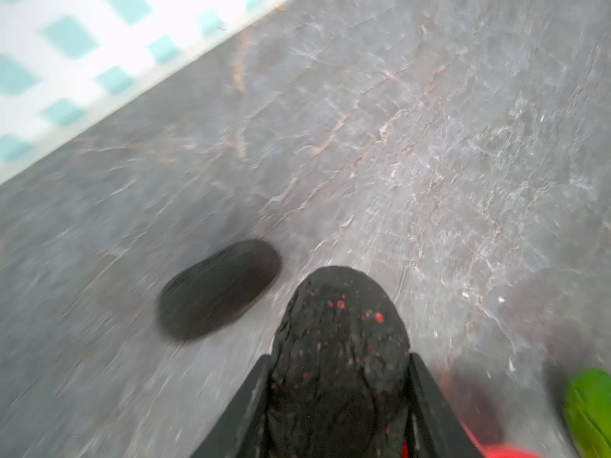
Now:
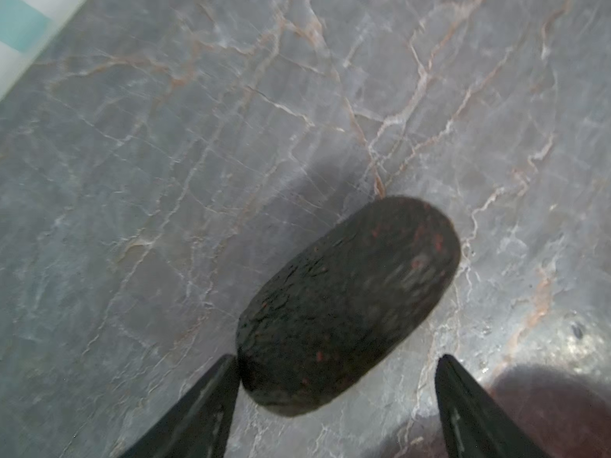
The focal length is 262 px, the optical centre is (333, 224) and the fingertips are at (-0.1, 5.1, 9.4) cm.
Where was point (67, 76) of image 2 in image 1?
[92, 150]
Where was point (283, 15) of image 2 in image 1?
[226, 138]
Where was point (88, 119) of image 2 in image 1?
[99, 176]
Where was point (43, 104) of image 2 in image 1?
[71, 163]
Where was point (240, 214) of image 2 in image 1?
[182, 240]
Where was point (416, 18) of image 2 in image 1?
[293, 150]
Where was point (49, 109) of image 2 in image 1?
[75, 167]
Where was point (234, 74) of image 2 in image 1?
[194, 163]
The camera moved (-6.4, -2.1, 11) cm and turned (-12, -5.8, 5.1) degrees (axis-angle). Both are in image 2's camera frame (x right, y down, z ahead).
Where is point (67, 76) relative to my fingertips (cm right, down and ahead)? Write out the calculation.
Match in image 1: (92, 150)
Lens distortion: small
With the camera's turn undone = (92, 150) rotated by (12, 5.8, -5.1) degrees = (114, 117)
Disparity in x = 114 − 67 = 47 px
Pixels from centre = 114 − 333 = -219 px
Depth = (focal length × move right − pixels from centre × move ahead) / disparity = (262 × (-6.4) − (-219) × 11) / 47 = (-1676.8 − (-2409)) / 47 = 732.2 / 47 = 15.6 cm
Right of the camera ≈ -15.9 cm
Down from the camera ≈ -8.3 cm
Offset = (right, down, depth) − fingertips = (-15.9, -8.3, 15.6) − (-0.1, 5.1, 9.4) = (-15.8, -13.4, 6.2) cm
Would closing now pinch that exact spot? no
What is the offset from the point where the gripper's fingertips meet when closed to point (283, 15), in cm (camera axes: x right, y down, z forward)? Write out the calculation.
Match in image 1: (226, 138)
Lens distortion: small
With the camera's turn undone = (226, 138) rotated by (12, 5.8, -5.1) degrees = (238, 86)
Disparity in y = 86 − 15 = 71 px
Pixels from centre = 86 − 224 = -138 px
Depth = (focal length × move down − pixels from centre × move ahead) / disparity = (262 × (-2.1) − (-138) × 11) / 71 = (-550.2 − (-1518)) / 71 = 967.8 / 71 = 13.6 cm
Right of the camera ≈ -2.6 cm
Down from the camera ≈ -10.1 cm
Offset = (right, down, depth) − fingertips = (-2.6, -10.1, 13.6) − (-0.1, 5.1, 9.4) = (-2.5, -15.2, 4.2) cm
Would closing now pinch that exact spot? no
